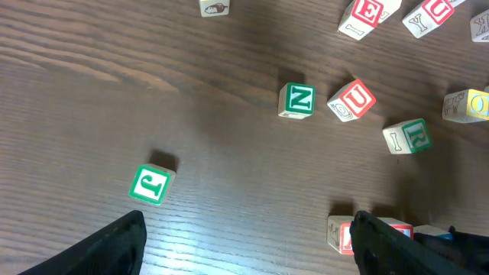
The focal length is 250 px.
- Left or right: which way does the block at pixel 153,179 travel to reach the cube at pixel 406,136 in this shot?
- right
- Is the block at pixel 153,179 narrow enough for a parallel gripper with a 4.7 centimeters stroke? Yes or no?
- yes
